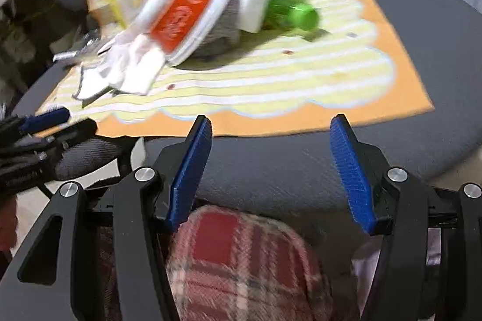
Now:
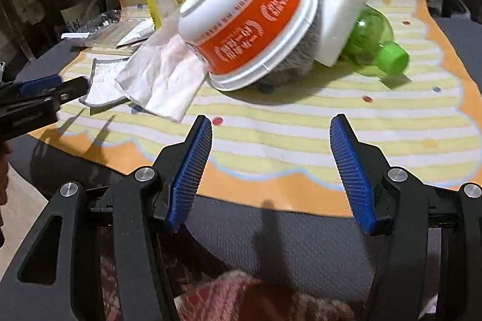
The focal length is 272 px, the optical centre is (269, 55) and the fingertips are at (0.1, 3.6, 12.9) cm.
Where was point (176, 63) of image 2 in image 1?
[142, 54]
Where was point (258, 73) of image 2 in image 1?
[194, 45]
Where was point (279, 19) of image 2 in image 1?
[202, 1]
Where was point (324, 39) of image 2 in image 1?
[245, 11]
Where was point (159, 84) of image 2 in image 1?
[130, 71]
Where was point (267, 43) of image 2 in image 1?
[195, 21]
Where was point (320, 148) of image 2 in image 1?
[246, 92]
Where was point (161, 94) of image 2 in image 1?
[132, 77]
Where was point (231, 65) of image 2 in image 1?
[174, 43]
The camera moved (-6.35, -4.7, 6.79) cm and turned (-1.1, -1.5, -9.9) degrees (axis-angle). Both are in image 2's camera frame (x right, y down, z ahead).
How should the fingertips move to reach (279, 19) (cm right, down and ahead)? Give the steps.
Same point in image 1: (202, 1)
Lens distortion: small
With the camera's turn undone = (202, 1) rotated by (1.1, 1.5, 9.9) degrees = (220, -14)
Shift in x = 220 - 279 = -59 px
Pixels from centre = 220 - 269 = -49 px
Depth = (focal length · move right - pixels from centre · move ahead) / shift = (272 · (-6.35) - (-49) · 6.79) / (-59) = (-1727.2 - (-332.71)) / (-59) = -1394.49 / (-59) = 23.6 cm
Right of the camera = (x - centre x) · depth / focal length = (279 - 269) · 23.6 / 272 = 0.9 cm
Down from the camera = (y - centre y) · depth / focal length = (19 - 55) · 23.6 / 272 = -3.1 cm
Offset = (right, down, depth) - fingertips = (0.9, -3.1, 23.6) - (0.1, 3.6, 12.9) = (0.8, -6.7, 10.7) cm
Is that point where the fingertips would close? no
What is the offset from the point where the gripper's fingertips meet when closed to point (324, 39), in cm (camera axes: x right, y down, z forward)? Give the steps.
Same point in image 1: (245, 11)
Lens distortion: small
With the camera's turn undone = (245, 11) rotated by (1.1, 1.5, 9.9) degrees = (260, 3)
Shift in x = 260 - 324 = -64 px
Pixels from centre = 260 - 269 = -9 px
Depth = (focal length · move right - pixels from centre · move ahead) / shift = (272 · (-6.35) - (-9) · 6.79) / (-64) = (-1727.2 - (-61.11)) / (-64) = -1666.09 / (-64) = 26.0 cm
Right of the camera = (x - centre x) · depth / focal length = (324 - 269) · 26.0 / 272 = 5.3 cm
Down from the camera = (y - centre y) · depth / focal length = (39 - 55) · 26.0 / 272 = -1.5 cm
Offset = (right, down, depth) - fingertips = (5.3, -1.5, 26.0) - (0.1, 3.6, 12.9) = (5.2, -5.1, 13.1) cm
Is that point where the fingertips would close? no
